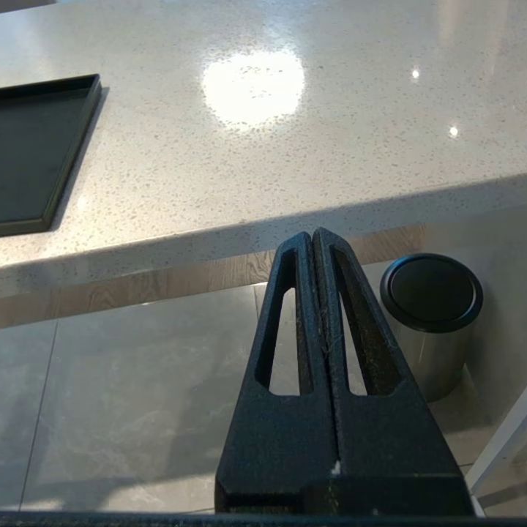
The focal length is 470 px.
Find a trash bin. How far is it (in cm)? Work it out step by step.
Pixel: (430, 288)
Opposite edges: (415, 254), (462, 370)
Apparent size = √((462 - 415)² + (370 - 254)²) = 125 px
Real size ≈ 28.2 cm
Depth = focal length × real size / apparent size = 470 × 28.2 / 125 = 106.0 cm
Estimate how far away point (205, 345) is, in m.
1.28
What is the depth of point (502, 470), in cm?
100.7
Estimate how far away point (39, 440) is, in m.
1.16
